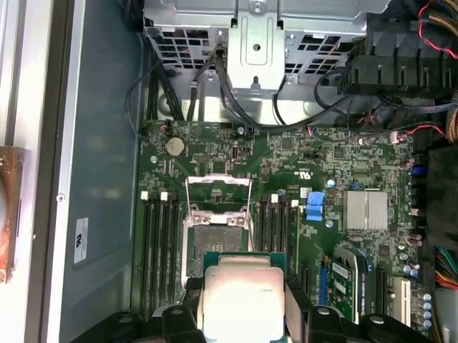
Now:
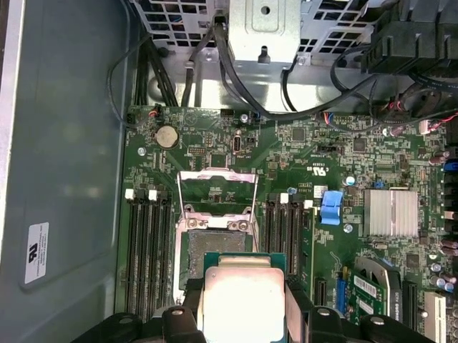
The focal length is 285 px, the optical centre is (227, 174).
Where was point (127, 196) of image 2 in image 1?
[142, 197]
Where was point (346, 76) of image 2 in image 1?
[326, 96]
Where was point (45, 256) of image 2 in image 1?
[86, 244]
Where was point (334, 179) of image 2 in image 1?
[317, 181]
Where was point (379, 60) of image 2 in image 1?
[350, 85]
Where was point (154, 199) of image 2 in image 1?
[165, 199]
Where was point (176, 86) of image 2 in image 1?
[182, 102]
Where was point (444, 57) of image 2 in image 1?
[401, 84]
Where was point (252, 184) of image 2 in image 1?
[247, 187]
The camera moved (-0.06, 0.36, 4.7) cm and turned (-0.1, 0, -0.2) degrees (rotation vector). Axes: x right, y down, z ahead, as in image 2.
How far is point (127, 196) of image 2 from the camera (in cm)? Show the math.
In image 1: (142, 197)
Lens distortion: small
With the camera's turn undone = (142, 197) rotated by (0.1, 0, 0.2) degrees = (142, 196)
Shift in x = 142 - 127 = 15 px
Pixels from centre = 142 - 227 = -85 px
Depth = (focal length · move right - pixels from centre · move ahead) / shift = (285 · (-0.06) - (-85) · 4.7) / 15 = (-17.1 - (-399.5)) / 15 = 382.4 / 15 = 25.5 cm
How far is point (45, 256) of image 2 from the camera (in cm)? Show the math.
In image 1: (86, 244)
Lens distortion: small
With the camera's turn undone = (86, 244) rotated by (0.1, 0, 0.2) degrees = (86, 243)
Shift in x = 86 - 45 = 41 px
Pixels from centre = 86 - 227 = -141 px
Depth = (focal length · move right - pixels from centre · move ahead) / shift = (285 · (-0.06) - (-141) · 4.7) / 41 = (-17.1 - (-662.7)) / 41 = 645.6 / 41 = 15.7 cm
